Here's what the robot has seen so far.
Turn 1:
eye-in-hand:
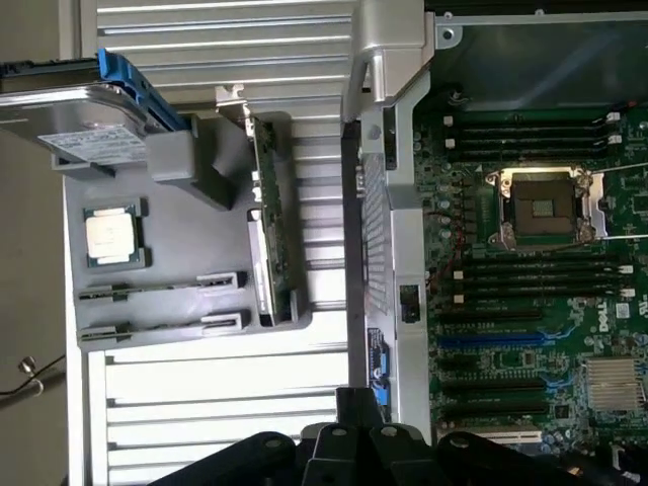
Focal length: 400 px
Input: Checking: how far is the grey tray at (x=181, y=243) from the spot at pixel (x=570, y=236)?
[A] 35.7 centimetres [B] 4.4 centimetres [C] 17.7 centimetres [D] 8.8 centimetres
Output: A
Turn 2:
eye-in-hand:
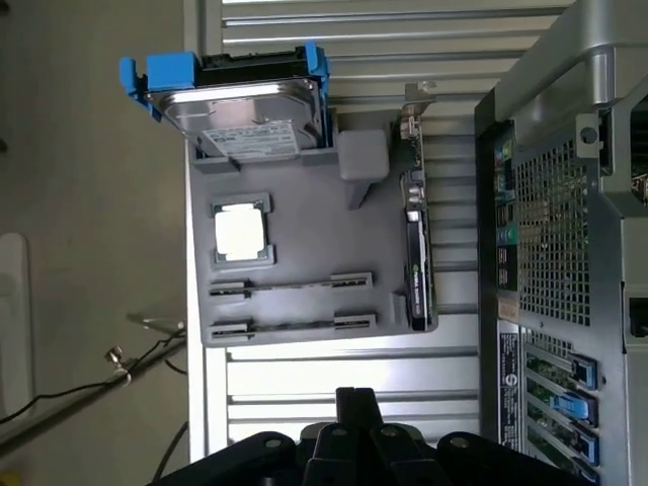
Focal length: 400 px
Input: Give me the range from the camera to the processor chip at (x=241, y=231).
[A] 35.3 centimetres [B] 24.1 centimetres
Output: A
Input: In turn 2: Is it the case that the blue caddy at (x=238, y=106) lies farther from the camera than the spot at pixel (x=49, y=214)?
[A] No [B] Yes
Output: A
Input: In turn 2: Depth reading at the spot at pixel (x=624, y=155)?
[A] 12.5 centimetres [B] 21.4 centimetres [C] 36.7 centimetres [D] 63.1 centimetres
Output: B
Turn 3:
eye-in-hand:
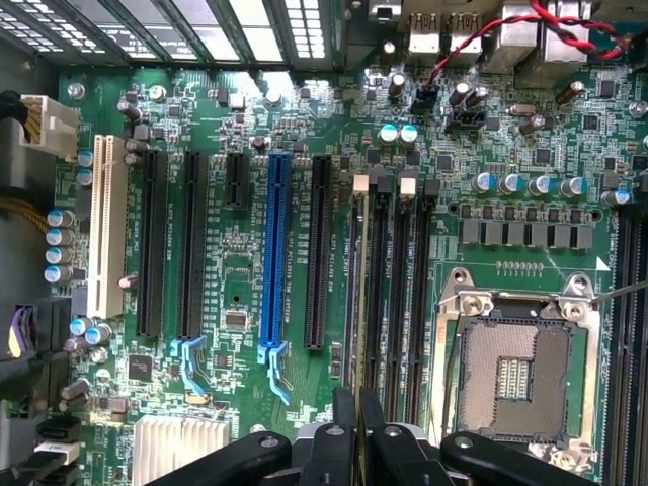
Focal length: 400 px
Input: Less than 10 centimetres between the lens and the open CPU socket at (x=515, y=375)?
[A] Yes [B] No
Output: B
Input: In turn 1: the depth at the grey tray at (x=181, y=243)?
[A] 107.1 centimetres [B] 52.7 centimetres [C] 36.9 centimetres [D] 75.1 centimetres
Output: C
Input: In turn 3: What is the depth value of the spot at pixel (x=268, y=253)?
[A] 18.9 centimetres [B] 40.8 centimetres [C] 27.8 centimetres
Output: A
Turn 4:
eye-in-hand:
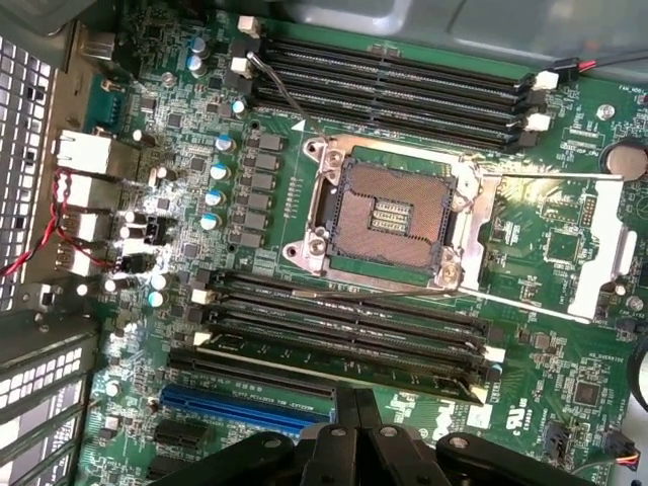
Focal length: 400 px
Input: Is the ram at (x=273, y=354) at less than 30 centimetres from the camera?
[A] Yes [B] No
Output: A
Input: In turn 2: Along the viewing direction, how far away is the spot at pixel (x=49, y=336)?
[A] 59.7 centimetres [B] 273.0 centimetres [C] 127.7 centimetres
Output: C
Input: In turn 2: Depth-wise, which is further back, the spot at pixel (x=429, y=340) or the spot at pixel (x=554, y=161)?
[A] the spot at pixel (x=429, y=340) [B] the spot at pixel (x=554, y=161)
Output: A
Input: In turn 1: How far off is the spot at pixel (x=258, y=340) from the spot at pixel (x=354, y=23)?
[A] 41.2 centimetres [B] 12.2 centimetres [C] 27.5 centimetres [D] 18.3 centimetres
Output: C
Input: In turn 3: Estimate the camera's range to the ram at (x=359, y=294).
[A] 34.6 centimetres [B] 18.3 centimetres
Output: B
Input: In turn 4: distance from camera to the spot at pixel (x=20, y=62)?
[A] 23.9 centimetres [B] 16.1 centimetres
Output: B
